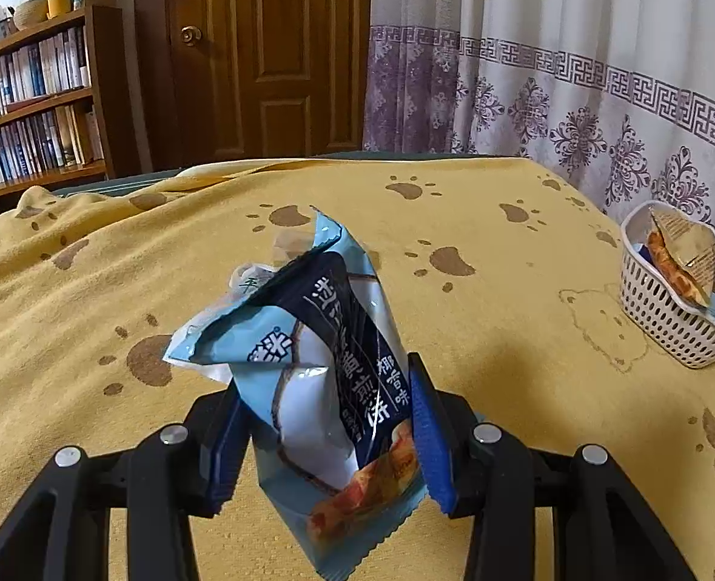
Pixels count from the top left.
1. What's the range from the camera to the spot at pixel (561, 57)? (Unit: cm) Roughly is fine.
44cm.
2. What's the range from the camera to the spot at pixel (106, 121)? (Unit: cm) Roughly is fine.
86cm.
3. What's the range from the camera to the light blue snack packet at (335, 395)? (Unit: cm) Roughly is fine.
10cm.
